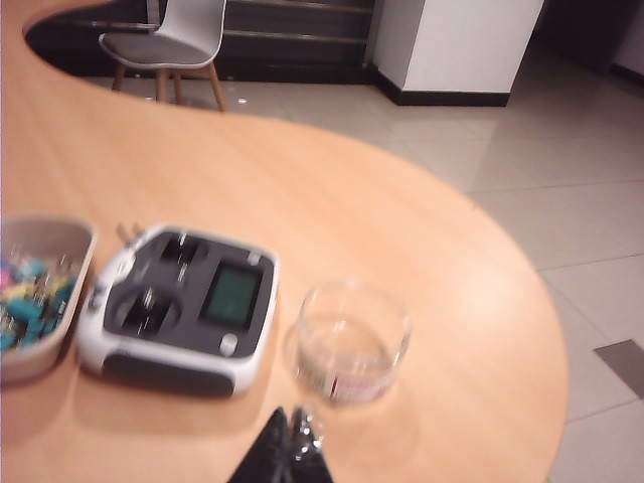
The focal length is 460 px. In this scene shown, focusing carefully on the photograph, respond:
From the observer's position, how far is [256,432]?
0.361 meters

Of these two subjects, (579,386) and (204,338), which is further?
(579,386)

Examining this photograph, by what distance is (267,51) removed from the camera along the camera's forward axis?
303.8 centimetres

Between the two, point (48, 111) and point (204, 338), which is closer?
point (204, 338)

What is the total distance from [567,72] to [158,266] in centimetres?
494.4

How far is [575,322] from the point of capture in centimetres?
161.4

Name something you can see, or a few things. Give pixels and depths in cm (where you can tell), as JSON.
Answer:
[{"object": "white-and-grey controller", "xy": [181, 303], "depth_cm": 38.7}, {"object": "clear round jar", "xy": [352, 342]}]

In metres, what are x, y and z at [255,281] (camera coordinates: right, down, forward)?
(-0.069, 0.039, 0.436)

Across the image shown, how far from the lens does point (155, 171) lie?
649 millimetres

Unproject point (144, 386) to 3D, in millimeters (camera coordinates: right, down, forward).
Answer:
(-151, 121, 379)

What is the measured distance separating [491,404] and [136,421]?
301 millimetres

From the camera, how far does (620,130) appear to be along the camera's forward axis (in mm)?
3307

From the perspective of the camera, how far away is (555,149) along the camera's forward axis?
2.861 metres

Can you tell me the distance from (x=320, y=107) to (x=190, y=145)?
2253 mm

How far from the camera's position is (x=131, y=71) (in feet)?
9.038

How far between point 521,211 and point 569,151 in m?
0.978

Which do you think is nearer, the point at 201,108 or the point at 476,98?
the point at 201,108

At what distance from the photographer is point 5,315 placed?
380 millimetres
